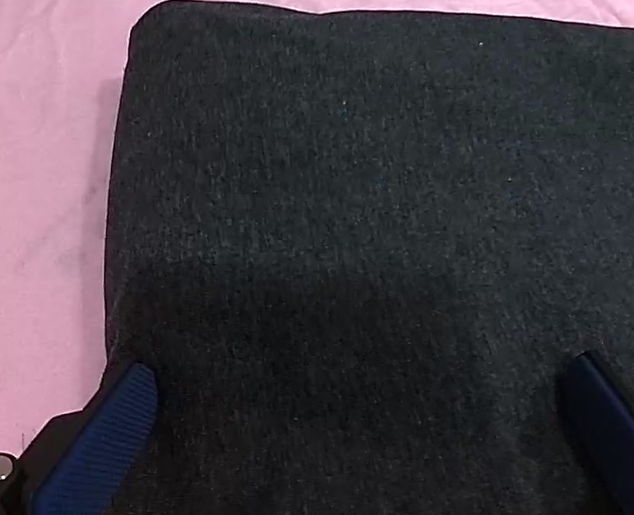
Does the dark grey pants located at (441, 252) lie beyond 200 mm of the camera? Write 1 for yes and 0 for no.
0
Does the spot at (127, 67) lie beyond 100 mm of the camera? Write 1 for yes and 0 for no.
1
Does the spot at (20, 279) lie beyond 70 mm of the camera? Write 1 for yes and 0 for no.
1
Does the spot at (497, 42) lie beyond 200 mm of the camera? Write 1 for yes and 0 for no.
0
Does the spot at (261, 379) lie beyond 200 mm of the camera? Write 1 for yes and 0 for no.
0
